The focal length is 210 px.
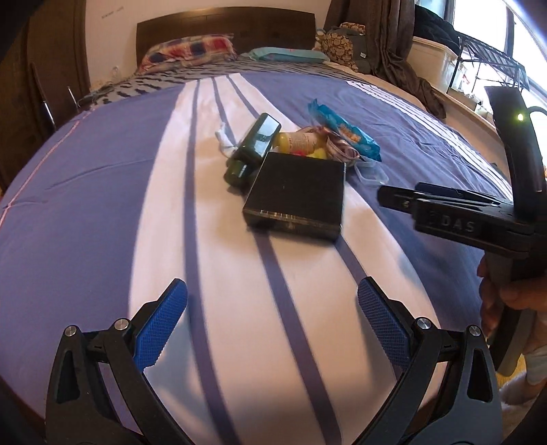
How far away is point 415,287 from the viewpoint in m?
0.122

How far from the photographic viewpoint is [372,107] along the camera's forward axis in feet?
1.484

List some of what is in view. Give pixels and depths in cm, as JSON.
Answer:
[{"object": "bedspread", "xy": [102, 206], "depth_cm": 16.5}]

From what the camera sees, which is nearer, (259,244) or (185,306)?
(185,306)

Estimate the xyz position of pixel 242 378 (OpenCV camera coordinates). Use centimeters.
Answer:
(-1.7, 8.2, 8.7)

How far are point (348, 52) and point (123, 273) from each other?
1722 millimetres

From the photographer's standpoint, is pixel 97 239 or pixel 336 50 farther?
pixel 336 50

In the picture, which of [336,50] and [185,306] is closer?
[185,306]

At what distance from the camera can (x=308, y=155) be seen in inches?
8.07

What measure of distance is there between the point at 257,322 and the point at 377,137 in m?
0.318

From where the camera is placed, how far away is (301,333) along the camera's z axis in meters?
0.105

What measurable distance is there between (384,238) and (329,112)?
5.30 inches

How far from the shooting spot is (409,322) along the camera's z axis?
64 millimetres

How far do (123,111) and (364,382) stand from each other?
673 mm

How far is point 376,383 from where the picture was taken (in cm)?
8.2

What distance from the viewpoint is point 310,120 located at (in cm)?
31.0

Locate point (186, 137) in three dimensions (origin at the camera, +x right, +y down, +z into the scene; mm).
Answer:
(-124, -118, 263)

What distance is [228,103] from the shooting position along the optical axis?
1.203ft
